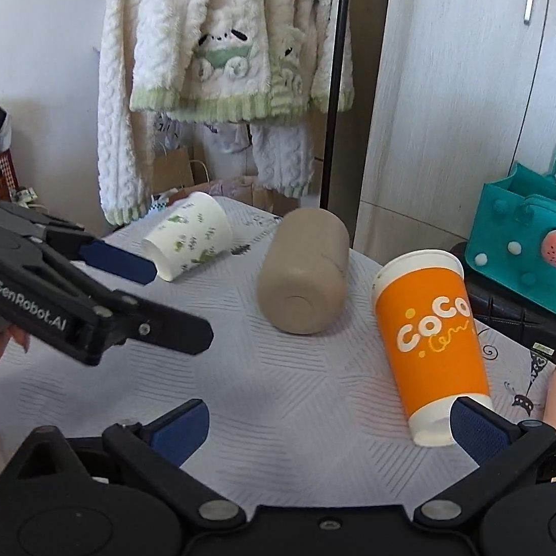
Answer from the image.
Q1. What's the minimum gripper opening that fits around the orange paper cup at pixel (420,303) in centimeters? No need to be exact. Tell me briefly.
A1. Around 7 centimeters, I'd say.

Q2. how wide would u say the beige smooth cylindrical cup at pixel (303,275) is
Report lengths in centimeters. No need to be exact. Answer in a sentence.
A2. I'd put it at 7 centimeters.

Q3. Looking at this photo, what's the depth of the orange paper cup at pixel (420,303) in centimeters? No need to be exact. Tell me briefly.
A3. Close to 27 centimeters.

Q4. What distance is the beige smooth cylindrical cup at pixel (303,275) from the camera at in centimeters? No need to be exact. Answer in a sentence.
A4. I'd say 29 centimeters.

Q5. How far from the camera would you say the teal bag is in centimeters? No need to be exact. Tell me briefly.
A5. Close to 55 centimeters.

